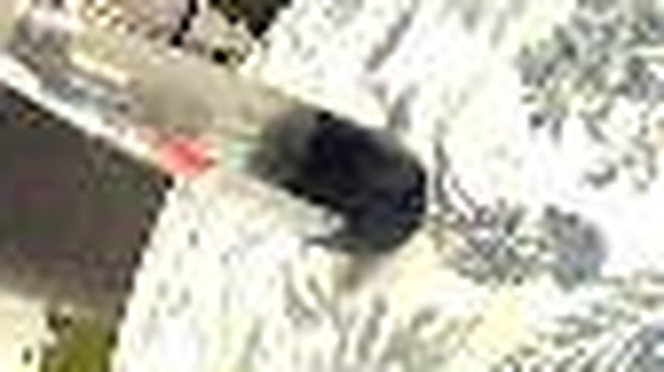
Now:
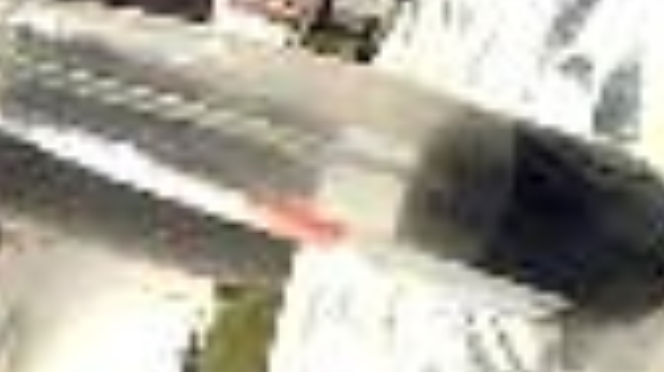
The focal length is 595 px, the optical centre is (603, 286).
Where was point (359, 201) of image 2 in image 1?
[221, 152]
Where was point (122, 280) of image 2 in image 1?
out of view
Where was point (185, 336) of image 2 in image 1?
out of view
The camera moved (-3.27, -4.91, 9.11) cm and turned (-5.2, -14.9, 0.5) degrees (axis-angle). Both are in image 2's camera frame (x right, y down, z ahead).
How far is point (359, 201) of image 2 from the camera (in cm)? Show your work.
In image 1: (221, 152)
Lens distortion: too large to triangulate
Depth ≈ 11.4 cm
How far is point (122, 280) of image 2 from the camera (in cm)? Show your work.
In image 1: out of view, so can't triangulate
Depth ≈ 385.7 cm
